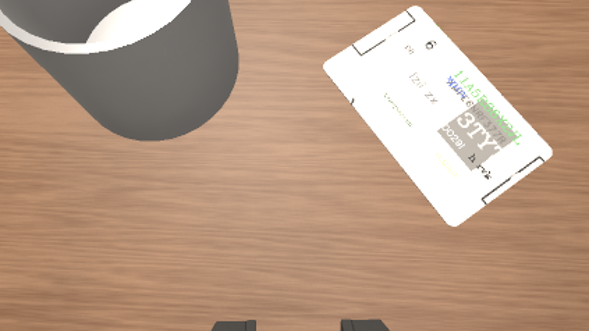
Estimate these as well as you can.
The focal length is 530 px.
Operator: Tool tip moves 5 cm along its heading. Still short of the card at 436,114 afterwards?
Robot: Yes.
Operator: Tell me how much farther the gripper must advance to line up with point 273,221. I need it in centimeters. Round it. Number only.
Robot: 9
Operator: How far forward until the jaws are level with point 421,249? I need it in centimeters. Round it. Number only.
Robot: 8
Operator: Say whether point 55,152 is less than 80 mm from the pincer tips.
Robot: No.
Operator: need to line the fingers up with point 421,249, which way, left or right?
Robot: right
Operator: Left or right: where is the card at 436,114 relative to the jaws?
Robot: right
